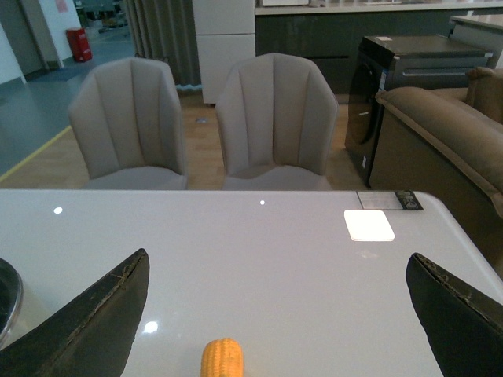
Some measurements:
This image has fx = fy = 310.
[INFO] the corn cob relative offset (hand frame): 43 millimeters left, 285 millimeters down, 148 millimeters forward.
